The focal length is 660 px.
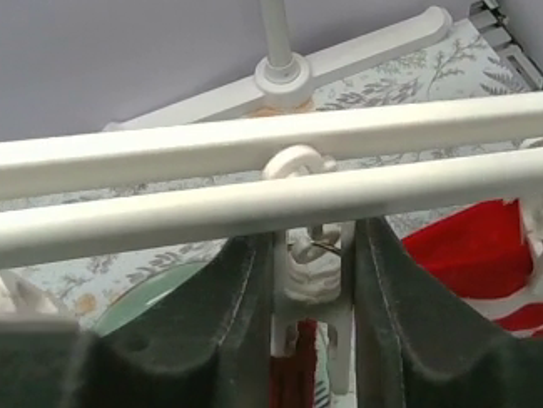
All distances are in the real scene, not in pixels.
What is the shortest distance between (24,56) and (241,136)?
19.55 inches

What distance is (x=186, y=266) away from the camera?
1.885 feet

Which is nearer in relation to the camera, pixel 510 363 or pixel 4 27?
pixel 510 363

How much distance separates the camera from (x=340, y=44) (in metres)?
0.67

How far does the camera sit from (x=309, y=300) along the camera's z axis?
131mm

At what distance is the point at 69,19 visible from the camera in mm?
542

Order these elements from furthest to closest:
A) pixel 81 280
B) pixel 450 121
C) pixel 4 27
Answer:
1. pixel 81 280
2. pixel 4 27
3. pixel 450 121

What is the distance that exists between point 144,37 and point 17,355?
57.8 cm

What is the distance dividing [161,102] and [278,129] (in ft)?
1.82

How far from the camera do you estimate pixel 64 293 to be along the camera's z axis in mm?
591

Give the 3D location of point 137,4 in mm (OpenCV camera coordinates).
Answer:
(-113, -169, 551)

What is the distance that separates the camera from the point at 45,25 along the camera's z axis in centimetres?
53.8

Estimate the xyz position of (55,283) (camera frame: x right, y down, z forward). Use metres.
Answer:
(-0.186, 0.068, 0.596)

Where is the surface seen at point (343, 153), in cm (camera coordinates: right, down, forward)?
(1.4, -1.0, 12.3)

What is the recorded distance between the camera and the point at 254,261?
0.354ft

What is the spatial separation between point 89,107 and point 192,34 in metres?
0.12

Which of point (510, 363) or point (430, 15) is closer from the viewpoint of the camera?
point (510, 363)

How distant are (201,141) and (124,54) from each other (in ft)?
1.66

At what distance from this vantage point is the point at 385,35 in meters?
0.67

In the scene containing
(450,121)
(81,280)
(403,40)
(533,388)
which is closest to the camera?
(533,388)

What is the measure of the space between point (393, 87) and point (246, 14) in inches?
6.59

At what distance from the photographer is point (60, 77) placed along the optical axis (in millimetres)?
587

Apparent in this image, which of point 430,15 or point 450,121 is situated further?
point 430,15
